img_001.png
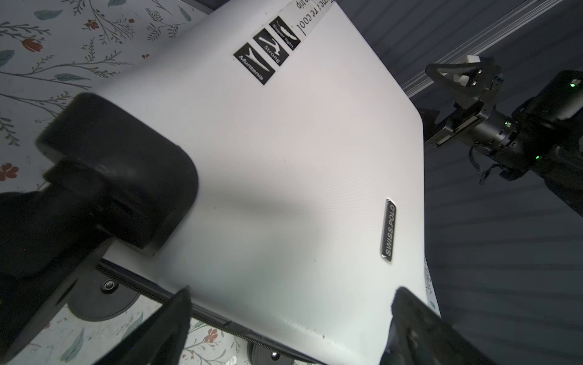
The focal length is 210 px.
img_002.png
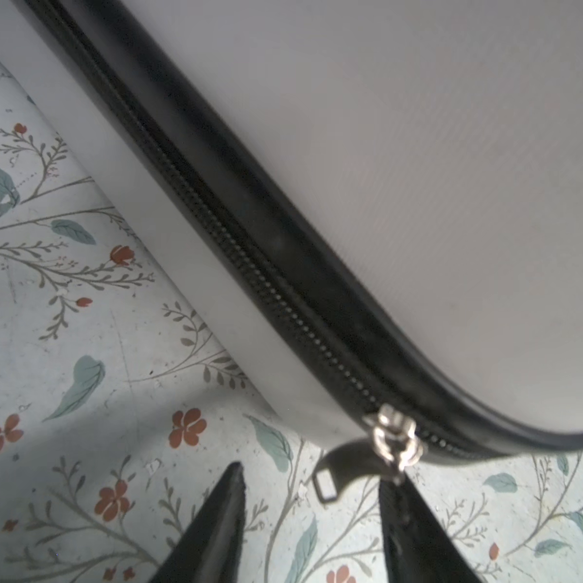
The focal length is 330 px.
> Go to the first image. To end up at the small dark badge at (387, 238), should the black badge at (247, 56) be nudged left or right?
right
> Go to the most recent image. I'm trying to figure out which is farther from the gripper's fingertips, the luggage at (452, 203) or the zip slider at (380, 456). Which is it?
the luggage
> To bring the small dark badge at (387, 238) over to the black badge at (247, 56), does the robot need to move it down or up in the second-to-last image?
up
